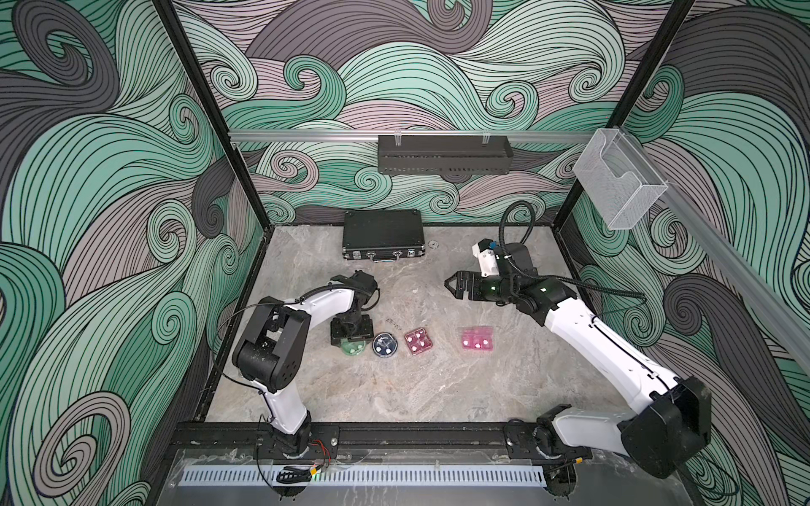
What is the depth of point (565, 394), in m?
0.827
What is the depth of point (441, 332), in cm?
94.2
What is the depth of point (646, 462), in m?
0.429
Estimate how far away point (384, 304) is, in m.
1.007
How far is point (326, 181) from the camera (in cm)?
113.7
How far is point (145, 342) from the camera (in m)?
0.688
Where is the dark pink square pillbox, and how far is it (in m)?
(418, 340), 0.910 m
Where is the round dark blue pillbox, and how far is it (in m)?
(384, 344), 0.901 m
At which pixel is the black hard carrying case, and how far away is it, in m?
(389, 236), 1.131 m
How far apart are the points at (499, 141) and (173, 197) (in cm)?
93.1
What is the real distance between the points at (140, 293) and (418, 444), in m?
0.732
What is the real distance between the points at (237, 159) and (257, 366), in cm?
79.6
